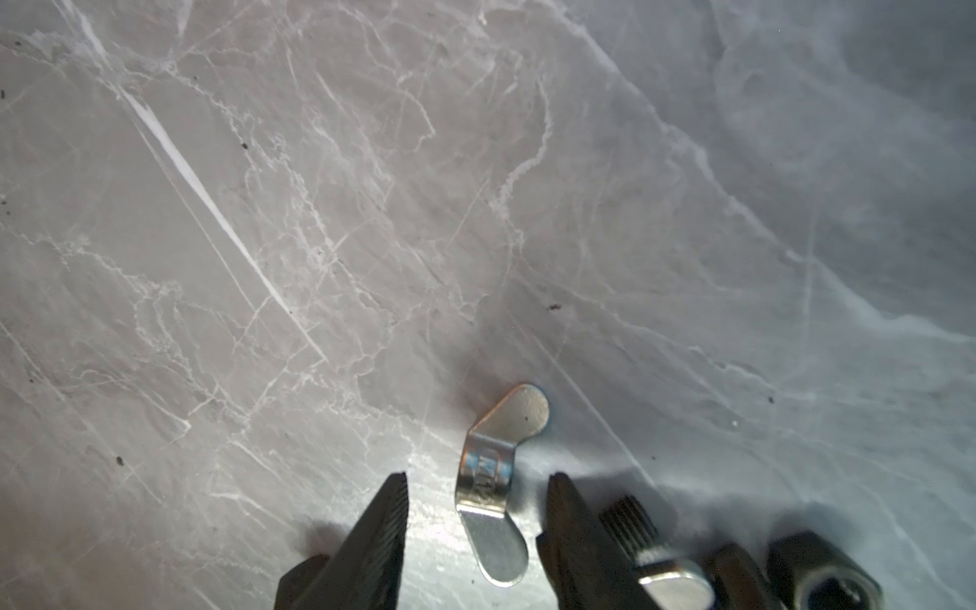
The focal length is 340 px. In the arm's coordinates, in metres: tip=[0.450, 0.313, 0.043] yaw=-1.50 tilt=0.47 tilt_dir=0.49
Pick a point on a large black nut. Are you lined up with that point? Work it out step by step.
Large black nut: pixel (818, 579)
Spot straight below the gripper: (487, 454)
Offset right in the picture ≈ 0.092 m
Offset up in the picture ≈ -0.022 m
Picture right, in the arm's axes = (cos(yaw), sin(yaw)) = (cos(-1.50), sin(-1.50)) = (0.071, -0.997)
Picture up, in the arm's axes = (-sin(yaw), cos(yaw)) = (0.997, 0.071)
Move = offset right × picture right + offset up × picture up = 0.092 × (0.071, -0.997) + (-0.022) × (0.997, 0.071) = (-0.015, -0.093) m
Target = tip + move = (0.450, 0.313) + (-0.015, -0.093) = (0.435, 0.220) m
Length of the move = √((-0.015)² + (-0.093)²) = 0.094 m
Lined up (within 0.02 m)? 0.094 ≥ 0.02, so no
